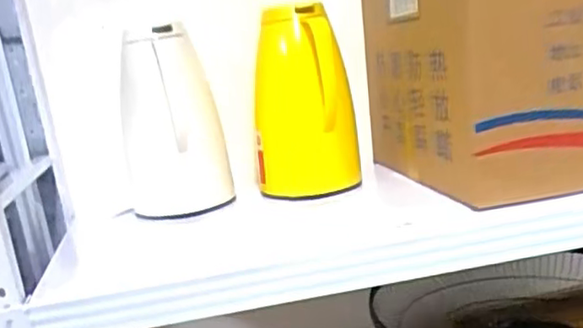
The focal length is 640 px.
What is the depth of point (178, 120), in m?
0.885
